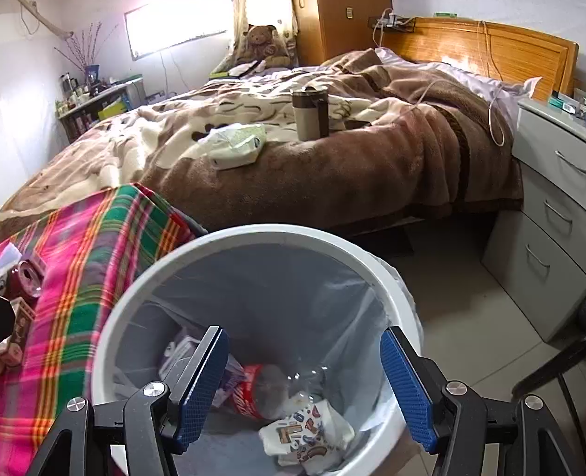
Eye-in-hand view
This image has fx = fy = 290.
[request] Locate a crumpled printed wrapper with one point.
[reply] (304,436)
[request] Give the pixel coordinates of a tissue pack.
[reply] (239,145)
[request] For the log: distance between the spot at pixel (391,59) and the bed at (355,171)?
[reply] 1.139 meters
